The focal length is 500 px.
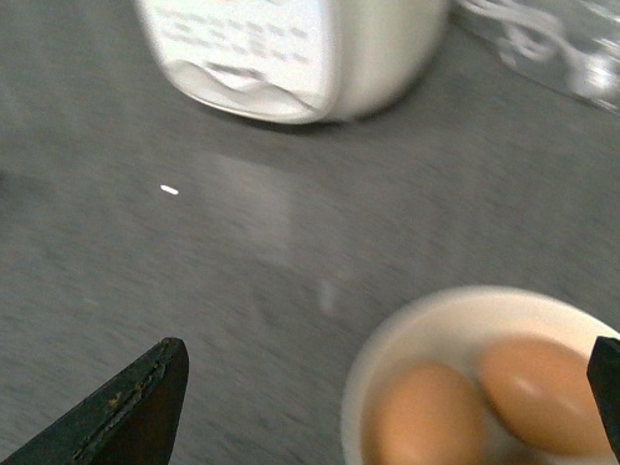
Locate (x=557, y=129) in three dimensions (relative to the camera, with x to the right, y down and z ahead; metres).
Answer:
(0.192, -0.080, 0.373)

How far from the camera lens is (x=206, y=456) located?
0.220 m

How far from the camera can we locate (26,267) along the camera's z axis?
0.325m

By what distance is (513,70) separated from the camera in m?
0.444

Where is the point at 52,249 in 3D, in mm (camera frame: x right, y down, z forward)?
(-170, 11, 335)

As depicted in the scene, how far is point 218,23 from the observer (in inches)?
13.20

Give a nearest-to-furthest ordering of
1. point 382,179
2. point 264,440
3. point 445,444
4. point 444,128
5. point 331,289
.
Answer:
point 445,444
point 264,440
point 331,289
point 382,179
point 444,128

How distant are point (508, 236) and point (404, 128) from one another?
0.451 feet

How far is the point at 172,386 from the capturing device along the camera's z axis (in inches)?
3.69

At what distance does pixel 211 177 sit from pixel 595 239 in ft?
0.869

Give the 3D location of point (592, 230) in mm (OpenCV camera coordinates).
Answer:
(172, -1, 291)

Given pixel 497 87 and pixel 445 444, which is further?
pixel 497 87

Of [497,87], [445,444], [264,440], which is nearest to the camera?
[445,444]

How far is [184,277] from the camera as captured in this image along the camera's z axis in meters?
0.303

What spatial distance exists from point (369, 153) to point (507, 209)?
0.368ft

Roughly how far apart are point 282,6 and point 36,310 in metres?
0.231

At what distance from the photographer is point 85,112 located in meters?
0.473

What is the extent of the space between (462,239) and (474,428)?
138mm

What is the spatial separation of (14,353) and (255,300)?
13.3 cm

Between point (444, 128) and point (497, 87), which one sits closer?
point (444, 128)

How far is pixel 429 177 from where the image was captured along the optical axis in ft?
1.135

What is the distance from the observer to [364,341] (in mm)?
253
